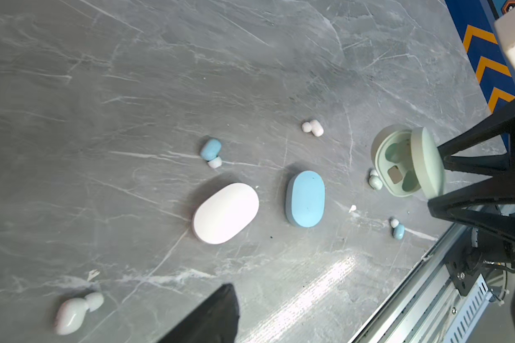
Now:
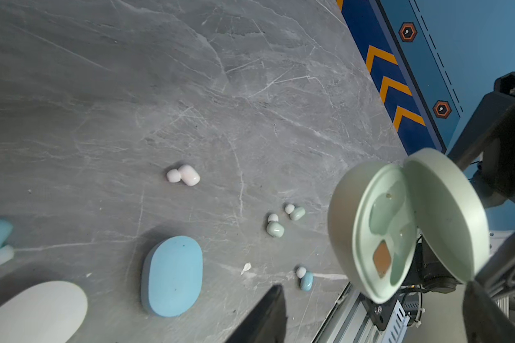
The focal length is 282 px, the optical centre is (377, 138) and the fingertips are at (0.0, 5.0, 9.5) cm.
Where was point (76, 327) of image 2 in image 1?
[251, 218]
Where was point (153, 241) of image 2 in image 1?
[293, 172]
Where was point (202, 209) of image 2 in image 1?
[323, 156]
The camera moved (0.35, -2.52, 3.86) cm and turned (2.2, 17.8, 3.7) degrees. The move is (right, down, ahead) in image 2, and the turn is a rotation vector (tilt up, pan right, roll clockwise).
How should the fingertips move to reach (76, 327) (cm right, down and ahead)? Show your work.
In image 1: (251, 218)
Lens distortion: small
Corrected for the turn = (251, 218) rotated by (-2.2, -17.8, -3.7) degrees = (129, 263)
Parallax in y = 263 - 327 = -64 px
Pixels from centre = 263 - 138 = 125 px
Depth = (focal length * move down - pixels from centre * move ahead) / parallax = (282 * (-2.52) - 125 * 3.86) / (-64) = (-710.64 - 482.5) / (-64) = -1193.14 / (-64) = 18.6 cm
Right of the camera ~ -19.9 cm
Down from the camera ~ 11.7 cm
Offset = (right, down, depth) - fingertips = (-19.9, 11.7, 18.6) - (0.0, 5.0, 9.5) = (-19.9, 6.7, 9.1) cm
If I closed now, would that point be between the fingertips? no
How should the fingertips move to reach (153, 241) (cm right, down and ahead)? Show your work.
In image 1: (293, 172)
Lens distortion: small, but non-square pixels can throw off triangulation
Depth by eye ~ 25.3 cm
Right of the camera ~ -20.1 cm
Down from the camera ~ 8.6 cm
Offset = (right, down, depth) - fingertips = (-20.1, 8.6, 25.3) - (0.0, 5.0, 9.5) = (-20.1, 3.6, 15.8) cm
If I closed now, would that point be between the fingertips? no
